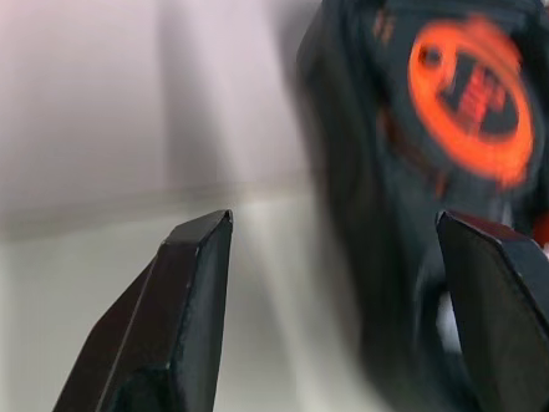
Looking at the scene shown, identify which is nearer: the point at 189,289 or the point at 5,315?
the point at 189,289

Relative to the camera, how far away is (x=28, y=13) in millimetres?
147

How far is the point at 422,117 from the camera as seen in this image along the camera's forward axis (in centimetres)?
13.2

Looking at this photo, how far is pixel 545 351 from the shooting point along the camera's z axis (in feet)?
0.20

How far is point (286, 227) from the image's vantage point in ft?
0.48

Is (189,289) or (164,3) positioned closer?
(189,289)

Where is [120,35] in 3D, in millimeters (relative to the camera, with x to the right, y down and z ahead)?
(-48, -53, 154)

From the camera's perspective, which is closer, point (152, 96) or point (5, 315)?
point (5, 315)

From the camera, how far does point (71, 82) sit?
14.3cm

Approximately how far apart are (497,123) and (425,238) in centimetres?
5.0

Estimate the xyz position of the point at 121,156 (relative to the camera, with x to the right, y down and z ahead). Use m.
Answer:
(-0.043, -0.014, 0.139)

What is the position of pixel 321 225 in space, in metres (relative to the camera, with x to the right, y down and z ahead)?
(0.014, 0.006, 0.149)

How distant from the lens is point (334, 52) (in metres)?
0.14

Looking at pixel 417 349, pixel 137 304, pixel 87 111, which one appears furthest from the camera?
pixel 87 111

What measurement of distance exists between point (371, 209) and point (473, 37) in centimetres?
7.3

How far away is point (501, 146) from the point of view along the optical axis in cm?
13.9

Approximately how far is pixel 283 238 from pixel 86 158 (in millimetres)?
59

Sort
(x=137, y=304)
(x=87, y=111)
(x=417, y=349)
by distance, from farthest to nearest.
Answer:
(x=87, y=111)
(x=417, y=349)
(x=137, y=304)

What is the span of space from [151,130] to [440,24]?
0.09 meters

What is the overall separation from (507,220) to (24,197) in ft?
0.42

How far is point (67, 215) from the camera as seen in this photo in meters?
0.13

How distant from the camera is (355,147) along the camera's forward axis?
13.3 centimetres

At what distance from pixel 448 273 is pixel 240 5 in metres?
0.12
